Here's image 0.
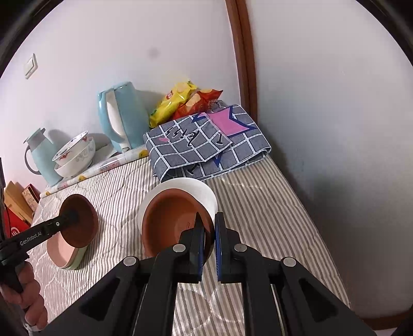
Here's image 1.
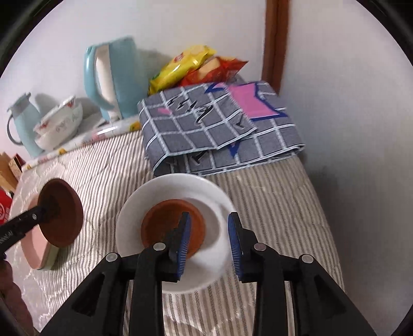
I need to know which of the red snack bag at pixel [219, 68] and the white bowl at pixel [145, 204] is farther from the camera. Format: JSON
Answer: {"answer": "red snack bag"}
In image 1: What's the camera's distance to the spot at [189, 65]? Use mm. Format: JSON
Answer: {"answer_mm": 297}
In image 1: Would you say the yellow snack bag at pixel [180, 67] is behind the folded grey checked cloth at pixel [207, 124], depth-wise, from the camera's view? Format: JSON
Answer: {"answer": true}
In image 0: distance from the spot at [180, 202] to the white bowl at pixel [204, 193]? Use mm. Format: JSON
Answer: {"answer_mm": 123}
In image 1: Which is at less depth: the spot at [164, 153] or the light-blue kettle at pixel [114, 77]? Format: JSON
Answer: {"answer": "spot at [164, 153]"}
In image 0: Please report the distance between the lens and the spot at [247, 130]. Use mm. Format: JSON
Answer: {"answer_mm": 352}
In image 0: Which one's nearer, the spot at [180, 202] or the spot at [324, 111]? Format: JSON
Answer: {"answer": "spot at [180, 202]"}
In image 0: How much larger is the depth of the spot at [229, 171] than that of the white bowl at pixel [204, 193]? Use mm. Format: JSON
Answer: {"answer_mm": 94}
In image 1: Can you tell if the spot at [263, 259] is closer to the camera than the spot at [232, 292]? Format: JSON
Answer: {"answer": true}
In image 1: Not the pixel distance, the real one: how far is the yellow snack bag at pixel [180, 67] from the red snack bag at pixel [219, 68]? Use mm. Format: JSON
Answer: {"answer_mm": 103}
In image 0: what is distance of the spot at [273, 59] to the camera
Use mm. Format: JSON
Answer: {"answer_mm": 339}
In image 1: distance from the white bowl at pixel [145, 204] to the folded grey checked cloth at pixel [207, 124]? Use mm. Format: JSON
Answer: {"answer_mm": 164}
